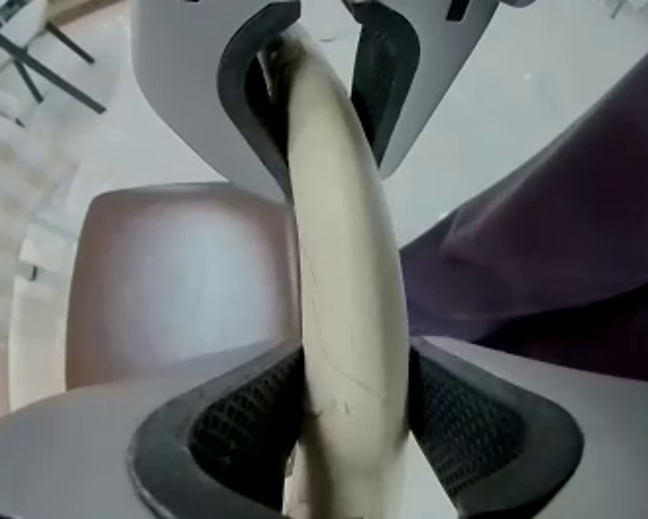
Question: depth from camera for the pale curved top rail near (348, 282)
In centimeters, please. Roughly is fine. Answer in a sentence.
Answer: The z-distance from the camera to the pale curved top rail near (348, 282) is 8 cm.

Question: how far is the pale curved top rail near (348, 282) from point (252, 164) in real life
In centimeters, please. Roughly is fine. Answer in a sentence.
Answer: The segment joining point (252, 164) and the pale curved top rail near (348, 282) has a length of 6 cm.

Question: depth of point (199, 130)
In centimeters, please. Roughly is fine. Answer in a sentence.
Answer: Measured from the camera, point (199, 130) is 8 cm away.

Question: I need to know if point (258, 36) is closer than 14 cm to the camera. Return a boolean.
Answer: true

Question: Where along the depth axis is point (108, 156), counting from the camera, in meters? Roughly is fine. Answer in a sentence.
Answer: Relative to the camera, point (108, 156) sits at a depth of 0.92 m.

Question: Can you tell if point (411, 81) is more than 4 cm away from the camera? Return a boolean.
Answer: true

